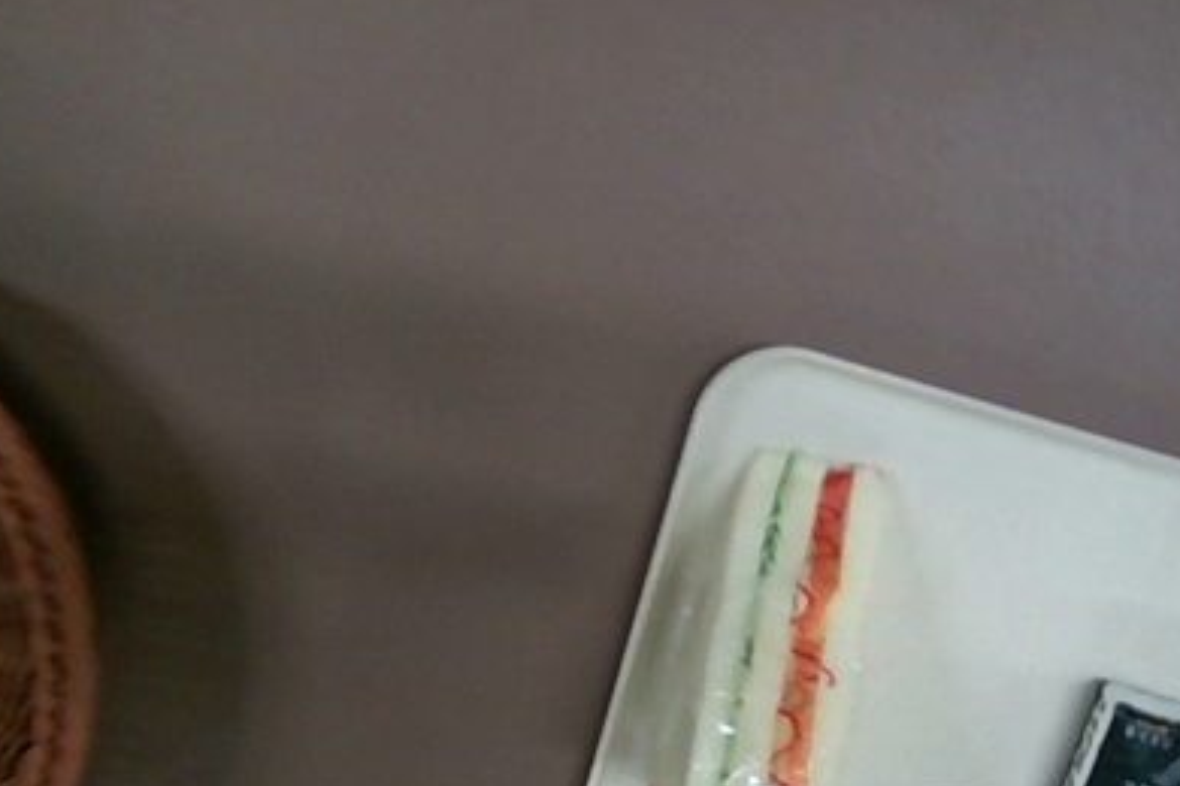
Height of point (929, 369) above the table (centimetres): 0.0
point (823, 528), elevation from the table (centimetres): 2.0
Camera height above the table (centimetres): 43.0
